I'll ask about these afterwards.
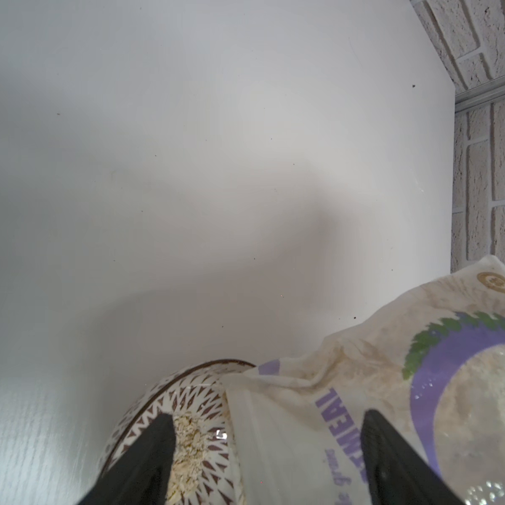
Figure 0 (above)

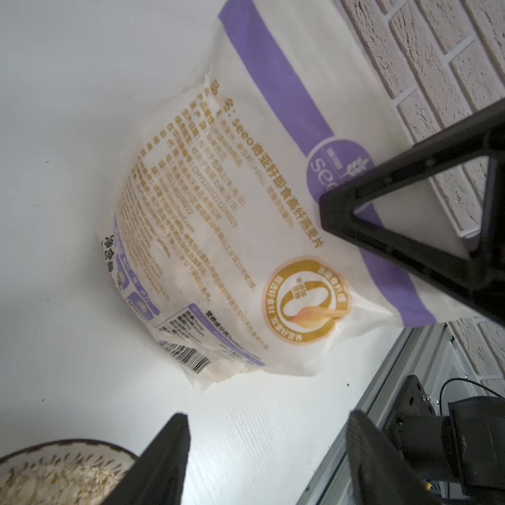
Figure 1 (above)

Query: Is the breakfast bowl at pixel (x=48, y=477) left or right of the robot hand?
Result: left
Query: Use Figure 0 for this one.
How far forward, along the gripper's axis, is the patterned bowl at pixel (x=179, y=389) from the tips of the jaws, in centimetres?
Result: 3.7 centimetres
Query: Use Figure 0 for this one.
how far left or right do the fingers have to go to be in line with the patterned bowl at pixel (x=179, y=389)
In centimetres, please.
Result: left by 4.6 centimetres
